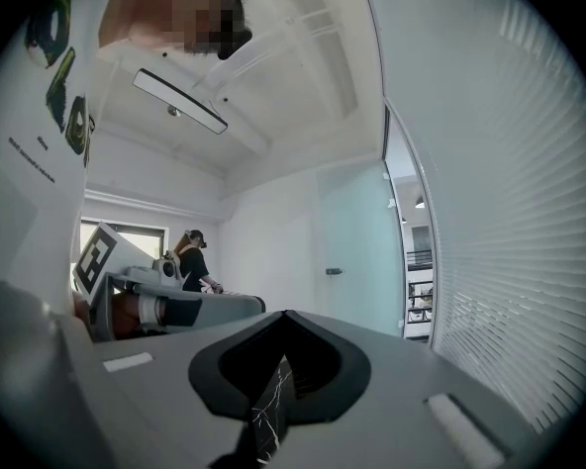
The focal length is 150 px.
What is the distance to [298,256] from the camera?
2033 millimetres

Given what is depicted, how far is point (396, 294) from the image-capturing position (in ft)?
4.818

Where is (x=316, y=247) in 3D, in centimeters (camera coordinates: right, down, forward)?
(30.5, 17.4, 193.3)

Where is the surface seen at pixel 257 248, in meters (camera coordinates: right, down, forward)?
(-0.575, 0.234, 2.393)

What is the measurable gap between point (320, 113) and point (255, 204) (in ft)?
6.415

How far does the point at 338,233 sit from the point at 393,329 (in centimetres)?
139.1

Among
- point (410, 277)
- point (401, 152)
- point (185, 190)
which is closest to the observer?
point (401, 152)

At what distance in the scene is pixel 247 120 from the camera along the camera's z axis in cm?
211.7

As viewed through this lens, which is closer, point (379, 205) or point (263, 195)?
point (379, 205)

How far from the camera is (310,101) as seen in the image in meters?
1.939

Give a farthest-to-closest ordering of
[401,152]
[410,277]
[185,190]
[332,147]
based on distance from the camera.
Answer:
[185,190], [332,147], [410,277], [401,152]

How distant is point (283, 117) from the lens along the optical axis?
2.192 metres

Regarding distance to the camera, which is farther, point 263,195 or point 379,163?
point 263,195

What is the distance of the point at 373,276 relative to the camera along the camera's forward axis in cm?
159.4

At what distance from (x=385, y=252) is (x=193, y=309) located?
188.4 cm

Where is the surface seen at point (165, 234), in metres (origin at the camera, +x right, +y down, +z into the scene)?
(-2.269, -0.003, 2.179)

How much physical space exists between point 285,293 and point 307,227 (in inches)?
39.44

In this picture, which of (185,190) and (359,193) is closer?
(359,193)

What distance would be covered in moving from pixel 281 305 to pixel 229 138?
296.8cm

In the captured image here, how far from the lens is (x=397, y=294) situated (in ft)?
4.800

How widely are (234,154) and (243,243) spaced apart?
1.824 metres

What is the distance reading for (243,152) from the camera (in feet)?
8.926

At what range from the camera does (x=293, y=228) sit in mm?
2122
